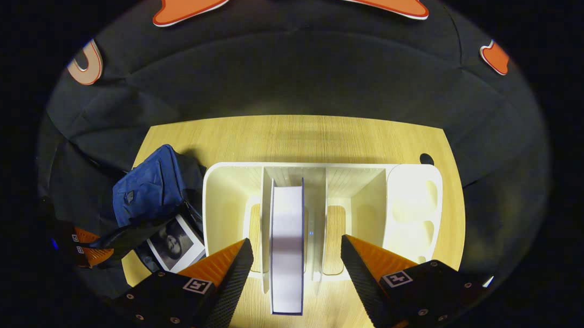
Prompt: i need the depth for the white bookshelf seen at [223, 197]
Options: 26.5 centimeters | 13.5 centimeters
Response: 26.5 centimeters

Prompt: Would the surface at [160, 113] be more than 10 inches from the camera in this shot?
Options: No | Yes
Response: Yes

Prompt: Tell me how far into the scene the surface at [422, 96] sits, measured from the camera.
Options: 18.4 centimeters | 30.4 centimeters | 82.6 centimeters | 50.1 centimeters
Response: 30.4 centimeters

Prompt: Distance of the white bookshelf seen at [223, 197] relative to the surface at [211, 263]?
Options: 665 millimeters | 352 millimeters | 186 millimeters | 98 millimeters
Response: 186 millimeters

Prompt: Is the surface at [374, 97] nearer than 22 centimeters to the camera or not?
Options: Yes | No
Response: No

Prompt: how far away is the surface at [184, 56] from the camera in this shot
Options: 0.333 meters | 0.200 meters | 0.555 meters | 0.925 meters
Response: 0.200 meters

